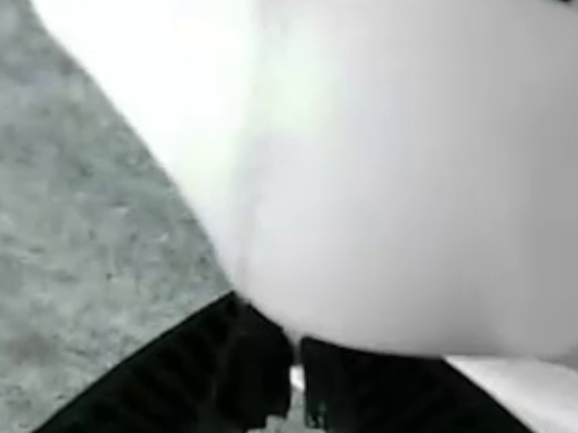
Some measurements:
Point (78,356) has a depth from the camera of 155mm.
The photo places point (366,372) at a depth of 113mm.
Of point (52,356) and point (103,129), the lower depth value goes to point (103,129).
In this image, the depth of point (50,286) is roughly 143mm.
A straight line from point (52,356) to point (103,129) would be 51mm long.
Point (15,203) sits 130mm from the camera.
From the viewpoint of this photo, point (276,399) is 125mm away.
